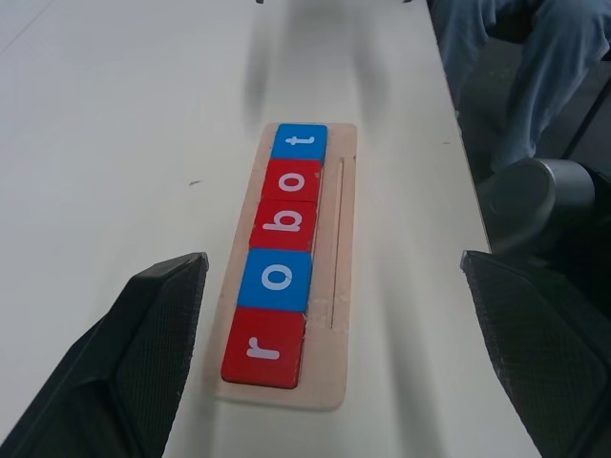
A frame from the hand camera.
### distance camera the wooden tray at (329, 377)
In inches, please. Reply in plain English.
Looks like 5.6 in.

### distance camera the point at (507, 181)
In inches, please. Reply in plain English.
Looks like 14.6 in.

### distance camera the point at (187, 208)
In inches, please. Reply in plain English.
Looks like 8.1 in.

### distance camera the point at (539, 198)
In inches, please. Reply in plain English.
Looks like 13.1 in.

